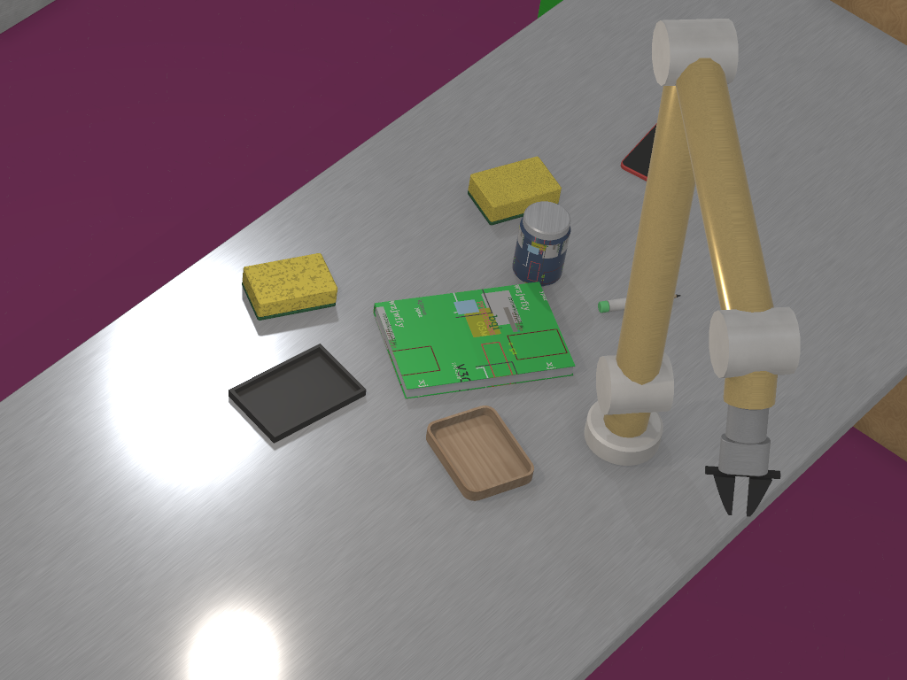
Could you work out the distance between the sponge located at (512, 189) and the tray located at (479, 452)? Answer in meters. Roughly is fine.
0.5m

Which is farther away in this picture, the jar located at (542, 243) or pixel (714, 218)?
the jar located at (542, 243)

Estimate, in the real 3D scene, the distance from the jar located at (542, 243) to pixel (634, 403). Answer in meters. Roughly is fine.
0.3m

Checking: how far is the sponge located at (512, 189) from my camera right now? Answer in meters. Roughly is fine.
4.1m

